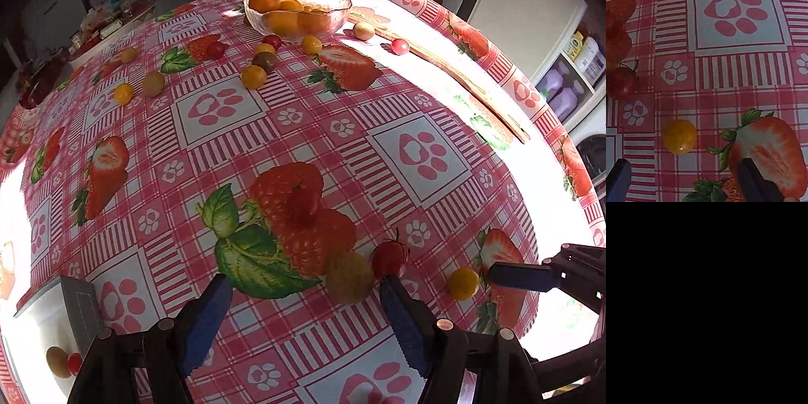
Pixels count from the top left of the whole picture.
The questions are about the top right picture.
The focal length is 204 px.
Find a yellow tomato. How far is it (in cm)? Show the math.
Location: (679, 136)
Endpoints: (662, 136), (697, 136)
Size in pixels = 697 - 662 = 35 px
Actual size ≈ 2.3 cm
Distance = focal length · actual size / size in pixels = 204 · 2.3 / 35 = 13.4 cm
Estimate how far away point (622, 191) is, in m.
0.096
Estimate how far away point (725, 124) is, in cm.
13.1
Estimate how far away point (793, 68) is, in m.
0.125
